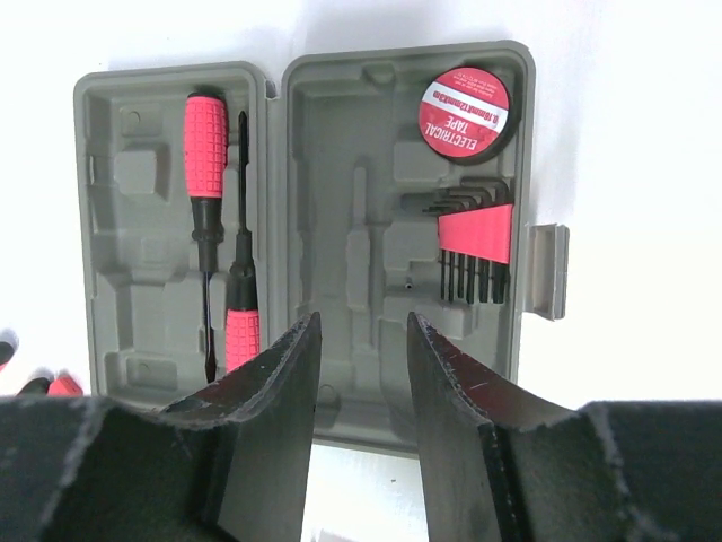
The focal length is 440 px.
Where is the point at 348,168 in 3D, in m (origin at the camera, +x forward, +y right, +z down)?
(0.241, -0.004, -0.060)

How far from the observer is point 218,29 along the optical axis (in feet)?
0.858

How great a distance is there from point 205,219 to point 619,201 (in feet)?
0.729

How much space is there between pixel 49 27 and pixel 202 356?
0.802ft

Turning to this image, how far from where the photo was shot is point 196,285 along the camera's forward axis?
260mm

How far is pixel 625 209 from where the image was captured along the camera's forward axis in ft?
0.705

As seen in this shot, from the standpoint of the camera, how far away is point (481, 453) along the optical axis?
0.052 meters

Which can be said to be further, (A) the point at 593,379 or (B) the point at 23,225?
(B) the point at 23,225

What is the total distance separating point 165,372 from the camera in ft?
0.932

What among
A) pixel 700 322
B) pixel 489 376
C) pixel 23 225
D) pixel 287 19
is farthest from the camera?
pixel 23 225

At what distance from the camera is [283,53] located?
25.3 cm

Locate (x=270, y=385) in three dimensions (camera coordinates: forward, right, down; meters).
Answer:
(0.086, -0.017, 0.021)

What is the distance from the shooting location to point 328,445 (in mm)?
249

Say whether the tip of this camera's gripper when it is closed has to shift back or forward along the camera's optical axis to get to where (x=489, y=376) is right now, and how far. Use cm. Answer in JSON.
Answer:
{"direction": "back", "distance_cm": 6.0}

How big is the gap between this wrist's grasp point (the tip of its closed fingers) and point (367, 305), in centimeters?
9.3

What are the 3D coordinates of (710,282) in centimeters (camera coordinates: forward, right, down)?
(20.9, 17.5, 0.2)

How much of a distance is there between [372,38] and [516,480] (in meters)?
0.245

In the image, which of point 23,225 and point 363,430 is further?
point 23,225

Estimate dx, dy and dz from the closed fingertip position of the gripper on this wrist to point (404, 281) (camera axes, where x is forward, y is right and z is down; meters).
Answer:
(0.087, 0.027, -0.015)

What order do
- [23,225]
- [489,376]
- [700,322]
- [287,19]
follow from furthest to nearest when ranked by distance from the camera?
[23,225], [287,19], [700,322], [489,376]

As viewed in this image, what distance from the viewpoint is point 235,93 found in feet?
0.793

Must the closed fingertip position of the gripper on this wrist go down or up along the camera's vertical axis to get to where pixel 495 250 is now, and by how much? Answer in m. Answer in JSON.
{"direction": "up", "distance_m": 0.031}

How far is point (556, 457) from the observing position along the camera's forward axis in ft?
0.127

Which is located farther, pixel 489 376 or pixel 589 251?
pixel 589 251

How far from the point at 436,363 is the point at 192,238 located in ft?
0.660

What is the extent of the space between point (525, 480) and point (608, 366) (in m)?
0.213

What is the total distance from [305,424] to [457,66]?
0.181 m
